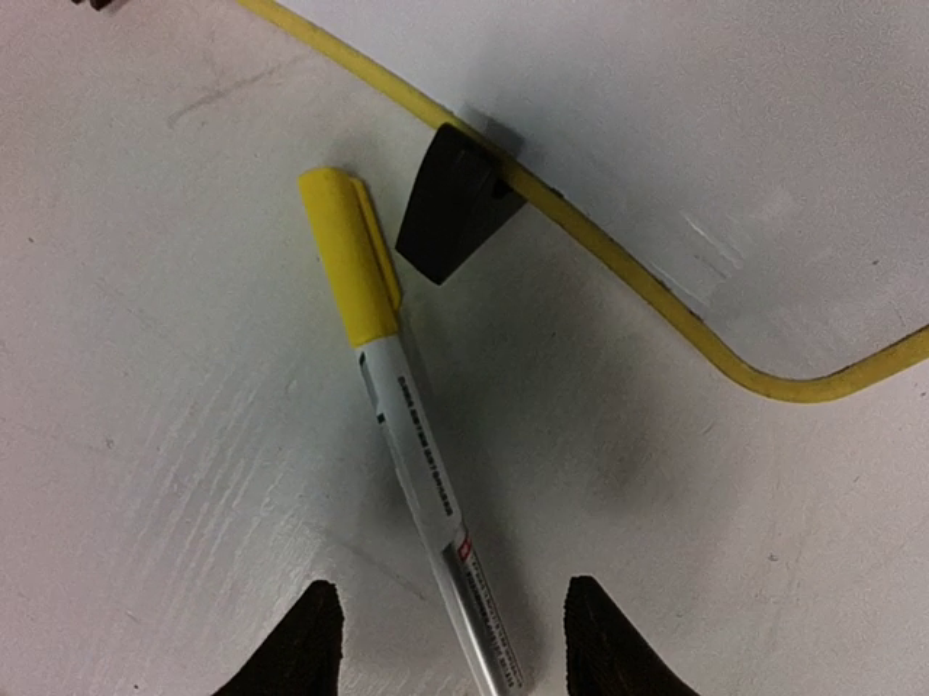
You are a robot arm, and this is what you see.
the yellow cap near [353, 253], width 1.5 cm or so.
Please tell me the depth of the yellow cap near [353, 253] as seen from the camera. Roughly 10.7 cm.
